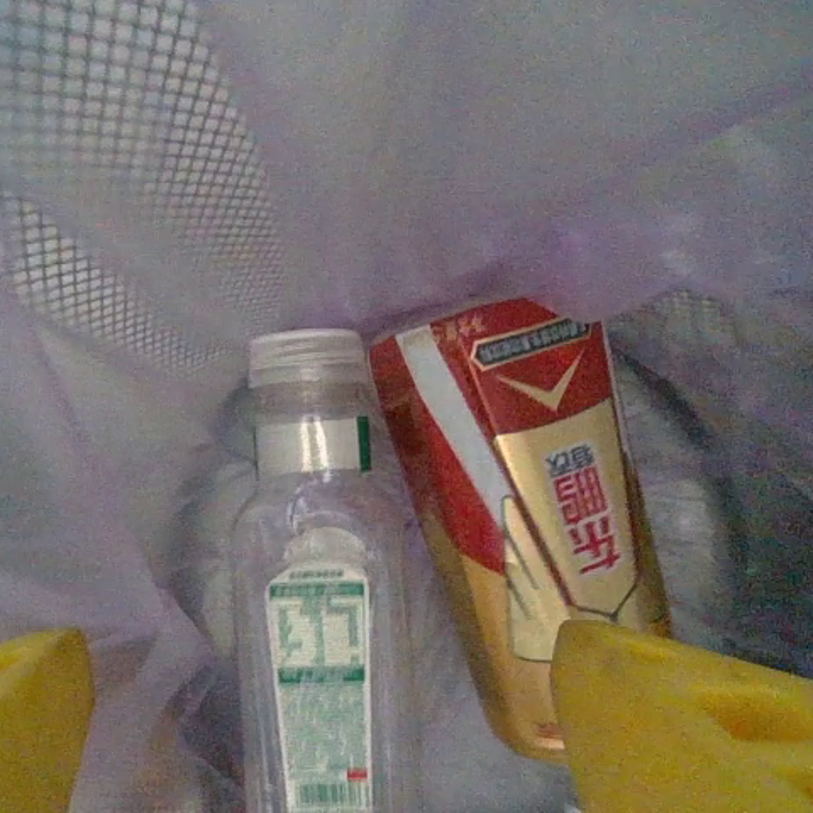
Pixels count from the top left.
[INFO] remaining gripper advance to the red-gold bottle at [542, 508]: 3.5 inches.
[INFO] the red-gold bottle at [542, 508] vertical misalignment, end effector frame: Down: 1.4 inches.
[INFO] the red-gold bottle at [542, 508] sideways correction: Right: 2.5 inches.
